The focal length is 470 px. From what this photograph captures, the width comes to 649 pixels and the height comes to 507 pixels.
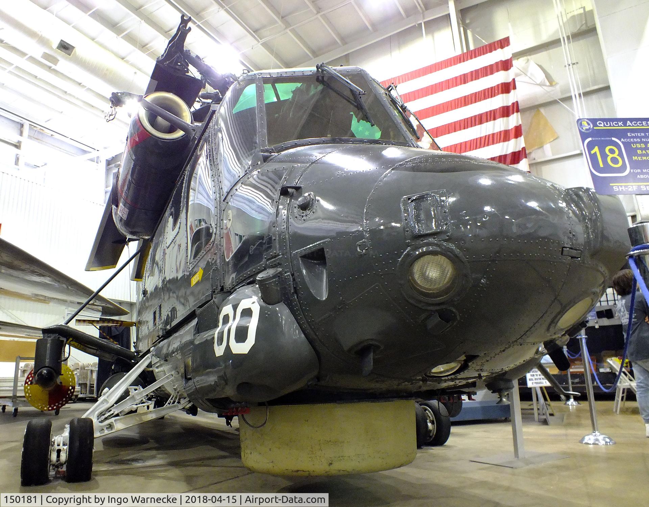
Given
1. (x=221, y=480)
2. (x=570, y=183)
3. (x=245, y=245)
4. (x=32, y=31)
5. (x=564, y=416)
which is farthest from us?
(x=570, y=183)

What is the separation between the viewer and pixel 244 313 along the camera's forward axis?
2088 mm

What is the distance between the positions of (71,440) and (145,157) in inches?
94.3

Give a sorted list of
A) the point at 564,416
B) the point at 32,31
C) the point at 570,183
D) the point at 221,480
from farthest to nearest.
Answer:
the point at 570,183, the point at 32,31, the point at 564,416, the point at 221,480

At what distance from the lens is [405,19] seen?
14.3 m

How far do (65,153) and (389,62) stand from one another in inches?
502

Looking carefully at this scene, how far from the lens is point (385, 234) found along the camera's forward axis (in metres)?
1.81

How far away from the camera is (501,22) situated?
1356 centimetres

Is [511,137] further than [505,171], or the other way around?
[511,137]

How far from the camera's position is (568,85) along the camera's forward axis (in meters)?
12.7

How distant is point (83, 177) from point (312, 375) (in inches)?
765

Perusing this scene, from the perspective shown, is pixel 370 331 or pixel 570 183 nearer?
pixel 370 331

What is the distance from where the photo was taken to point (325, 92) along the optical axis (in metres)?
3.18

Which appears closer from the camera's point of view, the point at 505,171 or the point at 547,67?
the point at 505,171

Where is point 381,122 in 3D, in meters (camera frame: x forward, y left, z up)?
(3.18, -0.38, 0.88)

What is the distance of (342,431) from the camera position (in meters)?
2.44

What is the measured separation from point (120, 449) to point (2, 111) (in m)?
15.6

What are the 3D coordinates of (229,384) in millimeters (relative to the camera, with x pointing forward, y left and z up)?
(2111, 425, -582)

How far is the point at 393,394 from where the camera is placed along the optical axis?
8.38 ft

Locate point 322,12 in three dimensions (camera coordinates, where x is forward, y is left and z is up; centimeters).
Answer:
(1353, 6, 687)

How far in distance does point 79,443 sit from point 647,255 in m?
4.13

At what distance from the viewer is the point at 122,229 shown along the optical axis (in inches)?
216

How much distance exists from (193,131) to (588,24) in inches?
504
